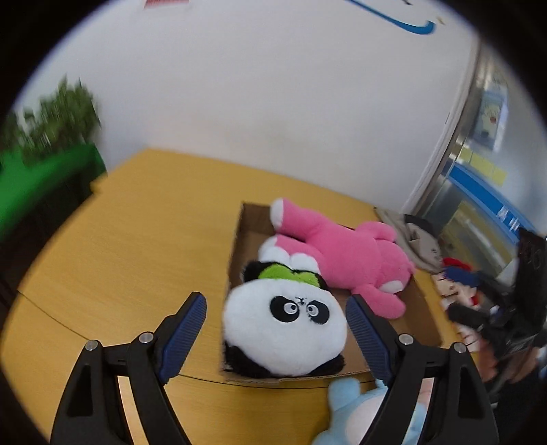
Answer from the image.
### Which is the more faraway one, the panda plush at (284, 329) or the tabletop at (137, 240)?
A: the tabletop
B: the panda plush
A

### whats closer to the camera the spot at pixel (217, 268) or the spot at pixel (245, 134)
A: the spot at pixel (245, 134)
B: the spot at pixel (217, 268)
B

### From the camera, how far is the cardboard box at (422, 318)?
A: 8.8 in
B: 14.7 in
B

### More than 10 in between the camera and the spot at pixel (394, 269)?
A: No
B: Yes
B

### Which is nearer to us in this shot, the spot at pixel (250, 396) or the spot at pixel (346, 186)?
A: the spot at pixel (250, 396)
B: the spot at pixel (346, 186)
A

